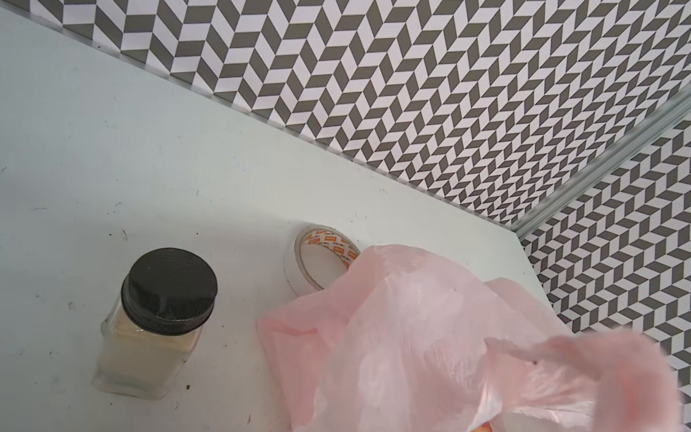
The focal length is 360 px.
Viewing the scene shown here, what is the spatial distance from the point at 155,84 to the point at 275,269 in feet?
0.811

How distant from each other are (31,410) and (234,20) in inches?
15.23

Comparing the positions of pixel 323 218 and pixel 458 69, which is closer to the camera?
pixel 323 218

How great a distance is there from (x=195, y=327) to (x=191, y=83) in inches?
14.45

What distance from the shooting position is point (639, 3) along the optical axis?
0.494 meters

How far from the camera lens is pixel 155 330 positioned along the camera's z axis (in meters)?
0.183

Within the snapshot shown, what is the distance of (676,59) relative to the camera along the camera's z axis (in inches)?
22.27

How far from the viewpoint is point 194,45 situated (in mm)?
447

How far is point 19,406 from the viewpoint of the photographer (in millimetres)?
208

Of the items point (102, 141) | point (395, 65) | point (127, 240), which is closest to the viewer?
point (127, 240)

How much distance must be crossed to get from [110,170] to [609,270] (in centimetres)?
82.0

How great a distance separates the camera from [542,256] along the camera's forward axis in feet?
2.579

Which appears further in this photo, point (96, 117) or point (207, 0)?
point (207, 0)

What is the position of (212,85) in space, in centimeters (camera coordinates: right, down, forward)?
(-16.4, -15.0, 48.4)

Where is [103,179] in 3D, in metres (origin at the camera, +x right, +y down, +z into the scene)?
(-0.208, -0.027, 0.330)

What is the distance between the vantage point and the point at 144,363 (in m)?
0.204

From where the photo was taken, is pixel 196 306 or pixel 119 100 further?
pixel 119 100

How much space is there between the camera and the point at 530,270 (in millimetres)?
723

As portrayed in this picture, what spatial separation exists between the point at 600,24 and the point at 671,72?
0.202 metres

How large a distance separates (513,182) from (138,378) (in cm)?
69.8

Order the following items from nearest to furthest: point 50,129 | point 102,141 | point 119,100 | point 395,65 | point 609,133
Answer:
1. point 50,129
2. point 102,141
3. point 119,100
4. point 395,65
5. point 609,133

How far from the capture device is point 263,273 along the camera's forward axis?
14.23 inches

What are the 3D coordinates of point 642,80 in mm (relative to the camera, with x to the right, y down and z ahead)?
(495, -211, 583)
